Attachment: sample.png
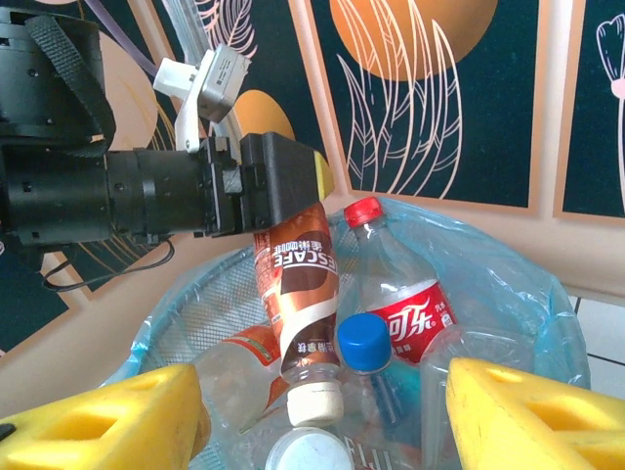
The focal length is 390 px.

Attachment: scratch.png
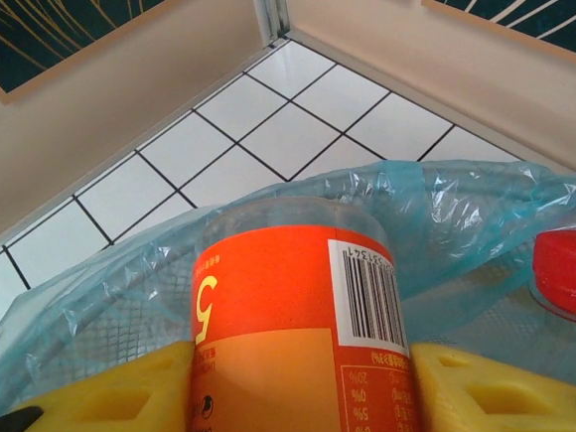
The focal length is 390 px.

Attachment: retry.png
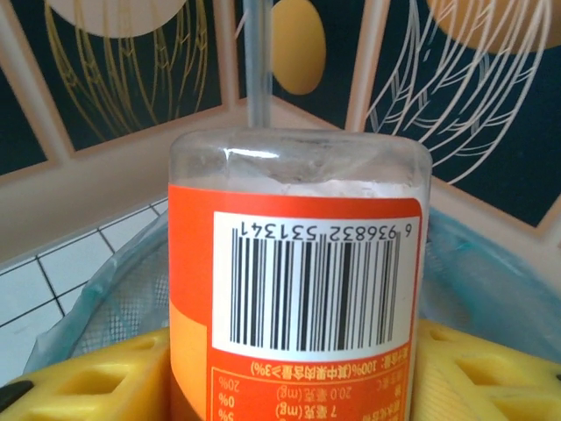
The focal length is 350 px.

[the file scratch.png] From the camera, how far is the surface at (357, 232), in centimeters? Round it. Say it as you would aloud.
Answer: Nine centimetres
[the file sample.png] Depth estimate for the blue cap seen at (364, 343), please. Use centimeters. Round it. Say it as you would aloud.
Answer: Twenty-two centimetres
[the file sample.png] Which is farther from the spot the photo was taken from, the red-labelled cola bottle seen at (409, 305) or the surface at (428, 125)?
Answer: The surface at (428, 125)
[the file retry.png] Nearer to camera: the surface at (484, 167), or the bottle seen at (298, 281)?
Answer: The bottle seen at (298, 281)
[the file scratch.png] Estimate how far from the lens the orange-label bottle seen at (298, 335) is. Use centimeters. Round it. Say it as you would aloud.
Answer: Eight centimetres
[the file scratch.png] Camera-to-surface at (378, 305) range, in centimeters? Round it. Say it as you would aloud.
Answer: Nine centimetres
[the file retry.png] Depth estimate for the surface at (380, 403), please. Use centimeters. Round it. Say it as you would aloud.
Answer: Six centimetres
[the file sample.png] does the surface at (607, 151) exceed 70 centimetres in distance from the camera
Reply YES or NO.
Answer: NO
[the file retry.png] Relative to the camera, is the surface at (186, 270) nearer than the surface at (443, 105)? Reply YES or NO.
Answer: YES
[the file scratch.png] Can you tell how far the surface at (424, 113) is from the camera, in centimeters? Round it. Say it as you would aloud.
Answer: Fifty-one centimetres
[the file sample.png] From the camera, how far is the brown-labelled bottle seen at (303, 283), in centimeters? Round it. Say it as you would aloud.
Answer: Twenty-four centimetres
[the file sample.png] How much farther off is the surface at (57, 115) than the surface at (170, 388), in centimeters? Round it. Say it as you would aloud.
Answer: Twelve centimetres
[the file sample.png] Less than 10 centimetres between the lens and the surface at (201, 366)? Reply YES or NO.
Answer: NO
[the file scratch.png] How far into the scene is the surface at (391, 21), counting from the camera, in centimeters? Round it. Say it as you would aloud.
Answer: Fifty-one centimetres
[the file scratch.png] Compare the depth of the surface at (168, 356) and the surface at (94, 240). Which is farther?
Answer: The surface at (94, 240)
